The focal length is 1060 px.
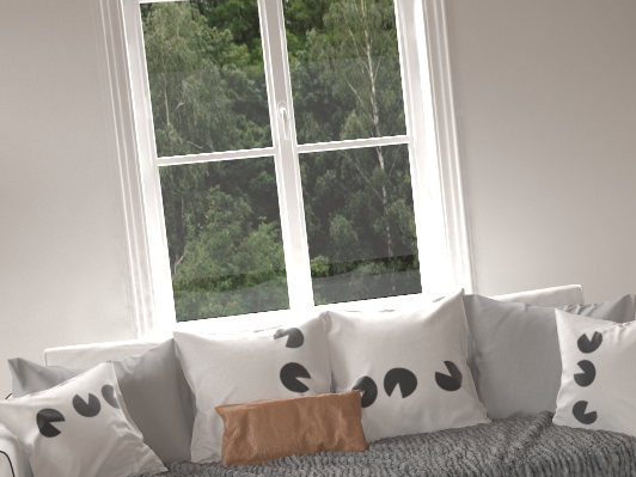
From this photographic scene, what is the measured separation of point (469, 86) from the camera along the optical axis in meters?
3.84

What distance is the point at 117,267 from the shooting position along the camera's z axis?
12.1 ft

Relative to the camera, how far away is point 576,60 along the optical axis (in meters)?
3.89

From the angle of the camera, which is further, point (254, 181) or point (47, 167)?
point (254, 181)

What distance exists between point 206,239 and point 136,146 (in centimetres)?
44

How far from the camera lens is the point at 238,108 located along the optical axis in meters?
3.94

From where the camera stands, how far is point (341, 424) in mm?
2940

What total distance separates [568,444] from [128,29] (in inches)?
84.4

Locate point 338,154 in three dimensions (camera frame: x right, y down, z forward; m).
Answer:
(0.08, -0.31, 3.99)

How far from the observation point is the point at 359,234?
13.2ft

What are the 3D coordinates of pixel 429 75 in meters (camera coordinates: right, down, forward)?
(0.41, -0.59, 3.85)

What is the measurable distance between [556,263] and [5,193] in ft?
6.46

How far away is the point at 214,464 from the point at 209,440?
0.28ft

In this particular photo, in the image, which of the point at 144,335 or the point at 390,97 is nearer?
the point at 144,335

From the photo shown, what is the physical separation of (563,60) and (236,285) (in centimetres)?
147

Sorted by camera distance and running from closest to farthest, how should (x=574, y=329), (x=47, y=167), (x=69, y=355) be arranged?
(x=574, y=329)
(x=69, y=355)
(x=47, y=167)

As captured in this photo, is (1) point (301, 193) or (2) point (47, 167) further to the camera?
(1) point (301, 193)

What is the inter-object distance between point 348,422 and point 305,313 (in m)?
1.05

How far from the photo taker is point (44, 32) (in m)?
3.64

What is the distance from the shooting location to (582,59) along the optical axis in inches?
153

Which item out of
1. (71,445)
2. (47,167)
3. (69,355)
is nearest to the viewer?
(71,445)

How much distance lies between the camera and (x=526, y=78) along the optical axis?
152 inches

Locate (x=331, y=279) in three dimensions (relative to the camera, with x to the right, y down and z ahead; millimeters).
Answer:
(53, 154, 4005)
